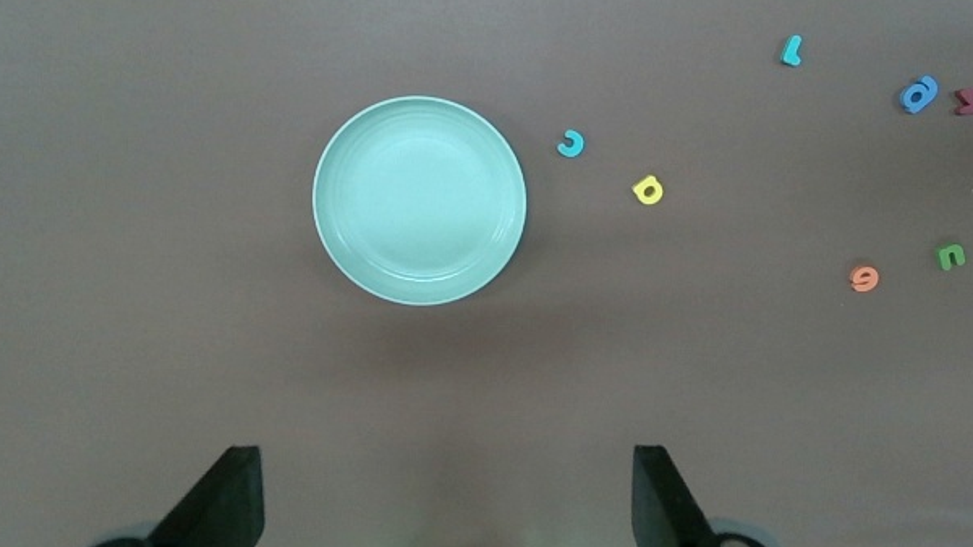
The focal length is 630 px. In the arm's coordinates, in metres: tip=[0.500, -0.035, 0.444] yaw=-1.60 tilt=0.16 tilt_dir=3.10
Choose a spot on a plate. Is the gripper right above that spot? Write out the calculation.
Plate: at (416, 190)
Going straight down, the gripper lands at: (478, 173)
Offset right in the image ≈ -0.059 m
Offset up in the image ≈ -0.015 m
Image right, in the arm's axes = (cos(yaw), sin(yaw)) = (cos(-1.60), sin(-1.60)) = (-0.029, -1.000)
Image up, in the arm's axes = (-sin(yaw), cos(yaw)) = (1.000, -0.029)
Move = offset right × image right + offset up × image up = -0.059 × (-0.029, -1.000) + (-0.015) × (1.000, -0.029) = (-0.013, 0.059) m
Goal = tip + move = (0.500, -0.035) + (-0.013, 0.059) = (0.487, 0.024) m
Length of the move = √((-0.013)² + 0.059²) = 0.060 m
Lined up (within 0.02 m)? 0.060 ≥ 0.02, so no
